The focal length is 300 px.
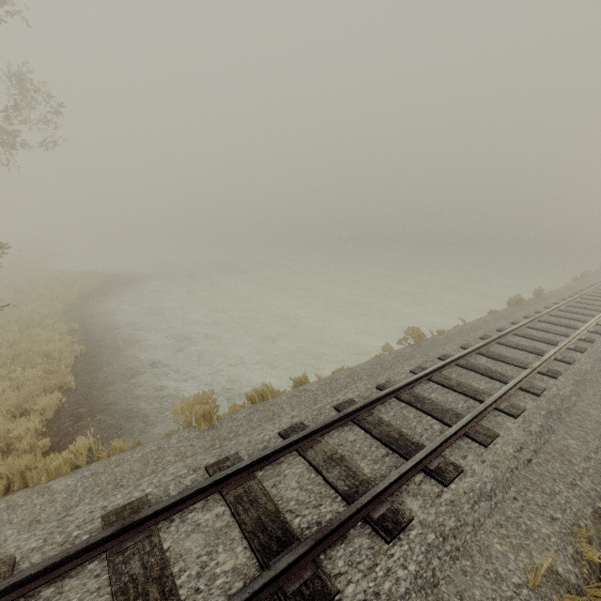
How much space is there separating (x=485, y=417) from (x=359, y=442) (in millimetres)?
2916

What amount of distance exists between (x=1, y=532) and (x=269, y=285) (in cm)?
2052

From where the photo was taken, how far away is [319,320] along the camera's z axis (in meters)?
15.8

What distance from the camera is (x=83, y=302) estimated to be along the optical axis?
17.0 metres

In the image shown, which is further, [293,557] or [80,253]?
[80,253]

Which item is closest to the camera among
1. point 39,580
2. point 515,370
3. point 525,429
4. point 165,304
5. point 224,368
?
point 39,580

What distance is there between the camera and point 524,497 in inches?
181

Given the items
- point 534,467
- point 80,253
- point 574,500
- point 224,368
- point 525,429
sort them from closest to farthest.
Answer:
point 574,500, point 534,467, point 525,429, point 224,368, point 80,253

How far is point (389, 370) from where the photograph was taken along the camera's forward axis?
8.45m

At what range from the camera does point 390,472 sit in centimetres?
483

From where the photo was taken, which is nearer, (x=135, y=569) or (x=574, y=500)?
(x=135, y=569)

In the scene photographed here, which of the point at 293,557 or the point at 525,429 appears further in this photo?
the point at 525,429

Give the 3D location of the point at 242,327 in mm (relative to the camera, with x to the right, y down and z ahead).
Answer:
(-2725, 1263, 14180)

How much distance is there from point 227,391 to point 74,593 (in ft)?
18.1

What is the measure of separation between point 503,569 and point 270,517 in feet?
9.50

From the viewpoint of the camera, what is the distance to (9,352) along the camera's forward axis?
932 cm

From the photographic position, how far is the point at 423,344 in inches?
412

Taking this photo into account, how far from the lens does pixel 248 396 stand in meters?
7.41

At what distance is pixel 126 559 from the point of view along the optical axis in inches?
137

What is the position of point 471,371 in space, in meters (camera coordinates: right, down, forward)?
(4.69, 1.94, 8.23)

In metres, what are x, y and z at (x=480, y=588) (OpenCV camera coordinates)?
(2.06, 3.29, 3.44)
